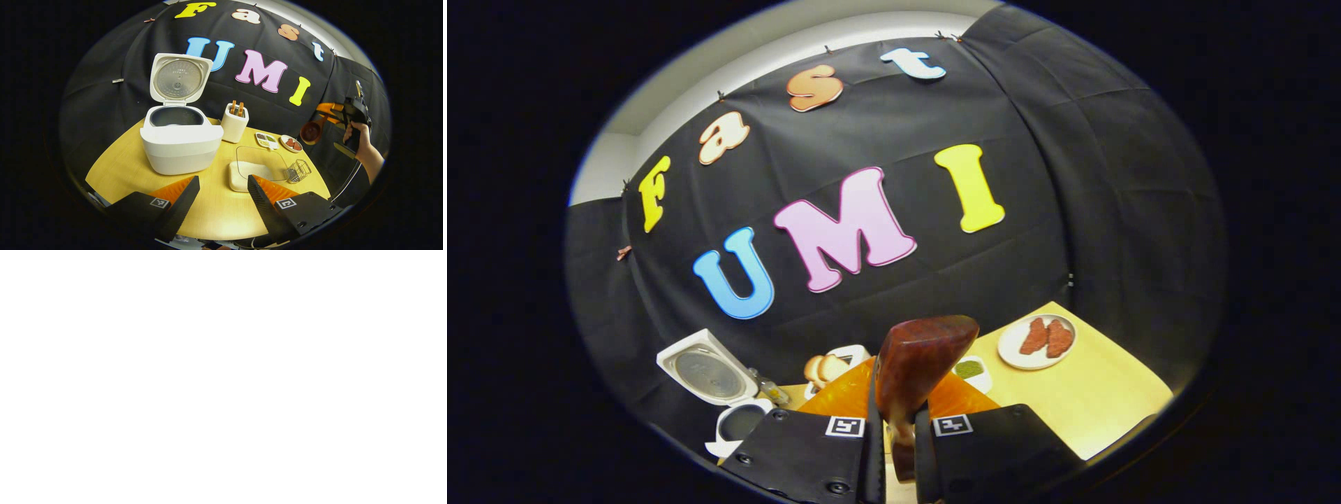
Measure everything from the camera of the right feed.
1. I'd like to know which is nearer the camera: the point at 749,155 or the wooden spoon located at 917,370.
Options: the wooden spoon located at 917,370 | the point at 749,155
the wooden spoon located at 917,370
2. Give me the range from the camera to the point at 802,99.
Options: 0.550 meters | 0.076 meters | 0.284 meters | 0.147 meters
0.550 meters
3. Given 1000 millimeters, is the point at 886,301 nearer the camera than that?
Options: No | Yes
Yes
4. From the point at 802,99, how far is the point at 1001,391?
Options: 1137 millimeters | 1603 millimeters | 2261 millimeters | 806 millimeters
1137 millimeters
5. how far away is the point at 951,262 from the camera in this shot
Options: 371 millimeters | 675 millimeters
675 millimeters
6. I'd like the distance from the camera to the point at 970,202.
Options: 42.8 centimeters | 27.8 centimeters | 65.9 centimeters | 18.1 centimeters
65.9 centimeters
